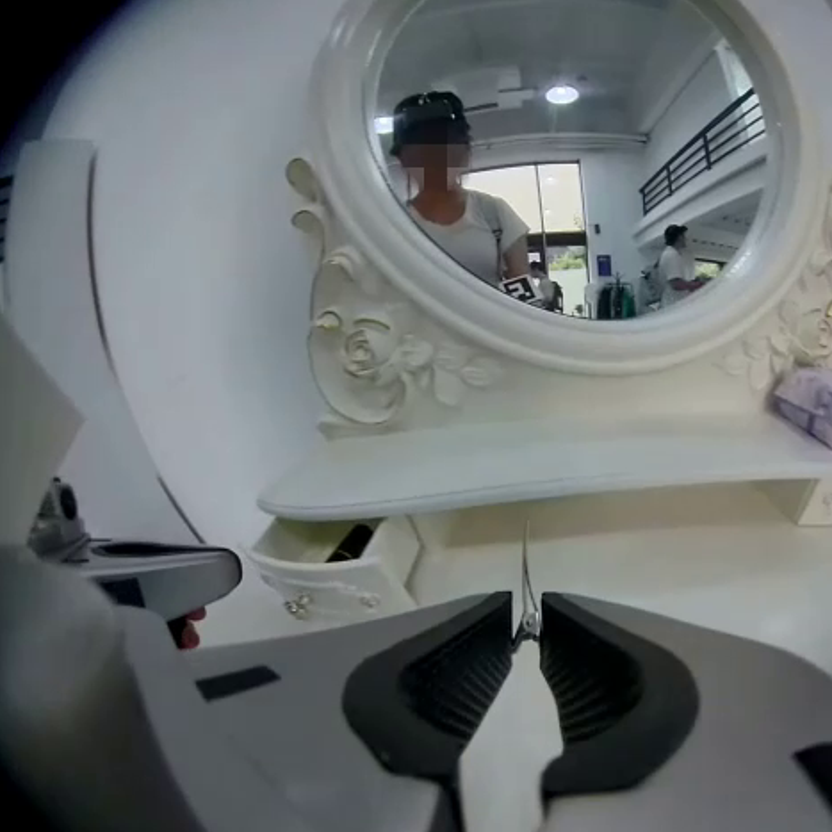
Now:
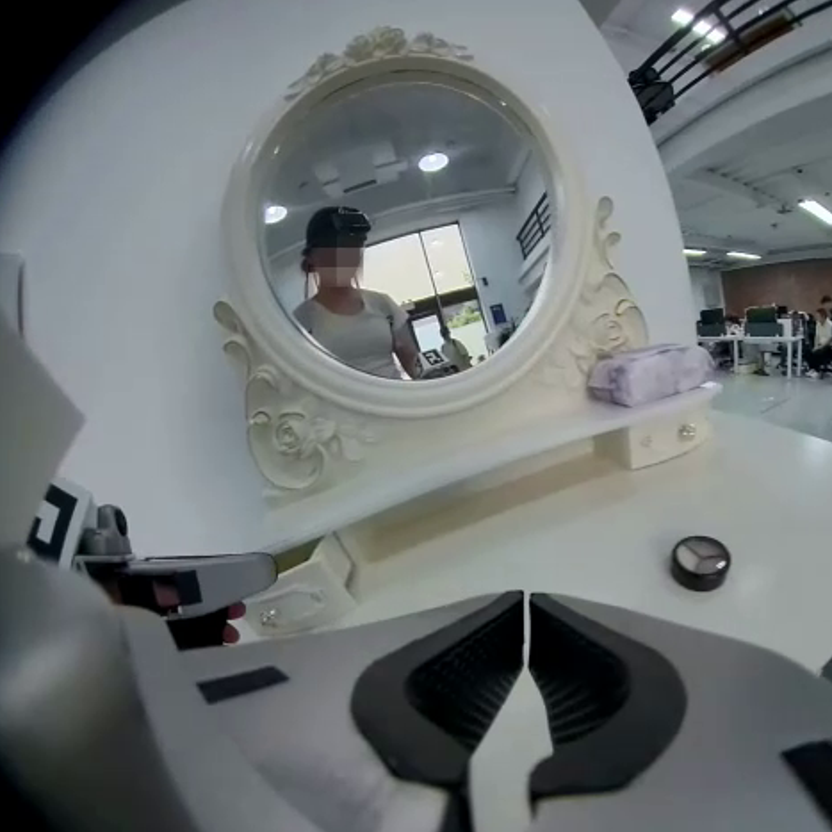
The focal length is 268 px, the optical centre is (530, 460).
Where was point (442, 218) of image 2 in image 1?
[563, 154]
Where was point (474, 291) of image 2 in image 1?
[584, 236]
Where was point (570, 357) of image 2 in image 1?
[767, 349]
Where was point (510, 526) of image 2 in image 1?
[643, 559]
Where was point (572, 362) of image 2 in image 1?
[766, 356]
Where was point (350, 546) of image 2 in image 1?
[422, 526]
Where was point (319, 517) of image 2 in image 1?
[387, 481]
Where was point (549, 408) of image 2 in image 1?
[718, 406]
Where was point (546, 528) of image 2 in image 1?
[694, 580]
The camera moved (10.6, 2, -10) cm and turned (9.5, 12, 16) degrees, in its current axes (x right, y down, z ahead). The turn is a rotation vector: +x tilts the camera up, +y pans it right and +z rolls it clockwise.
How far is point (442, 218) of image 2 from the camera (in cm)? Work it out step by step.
Match in image 1: (563, 154)
Lens distortion: too large to triangulate
Estimated depth: about 385.3 cm
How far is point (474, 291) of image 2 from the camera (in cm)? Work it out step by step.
Match in image 1: (584, 236)
Lens distortion: too large to triangulate
Estimated depth: about 450.5 cm
